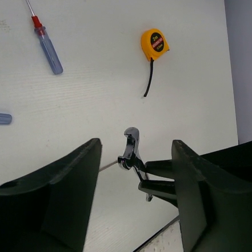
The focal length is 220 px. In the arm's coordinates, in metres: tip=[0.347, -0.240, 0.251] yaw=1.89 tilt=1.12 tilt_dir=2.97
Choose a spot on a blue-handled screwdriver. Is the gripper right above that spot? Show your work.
Blue-handled screwdriver: pixel (44, 40)
Going straight down, the gripper lands at: (29, 133)
Error right in the image: about 0.014 m
Error up in the image: about 0.134 m
Image right, in the arm's axes = (cos(yaw), sin(yaw)) = (cos(1.89), sin(1.89)) = (-0.314, 0.949)
Image up, in the arm's axes = (-sin(yaw), cos(yaw)) = (-0.949, -0.314)
Move = error right * image right + error up * image up = 0.014 * (-0.314, 0.949) + 0.134 * (-0.949, -0.314) = (-0.132, -0.029) m
Goal = tip + move = (0.347, -0.240) + (-0.132, -0.029) = (0.215, -0.269) m
Length of the move = sqrt((-0.132)^2 + (-0.029)^2) = 0.135 m
Lined up (within 0.02 m)? 0.135 >= 0.02, so no
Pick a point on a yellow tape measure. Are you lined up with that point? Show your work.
Yellow tape measure: pixel (153, 40)
Going straight down, the gripper lands at: (29, 133)
Error right in the image: about 0.218 m
Error up in the image: about 0.183 m
Image right, in the arm's axes = (cos(yaw), sin(yaw)) = (cos(1.89), sin(1.89)) = (-0.314, 0.949)
Image up, in the arm's axes = (-sin(yaw), cos(yaw)) = (-0.949, -0.314)
Move = error right * image right + error up * image up = 0.218 * (-0.314, 0.949) + 0.183 * (-0.949, -0.314) = (-0.242, 0.149) m
Goal = tip + move = (0.347, -0.240) + (-0.242, 0.149) = (0.105, -0.091) m
Length of the move = sqrt((-0.242)^2 + 0.149^2) = 0.284 m
Lined up (within 0.02 m)? 0.284 >= 0.02, so no
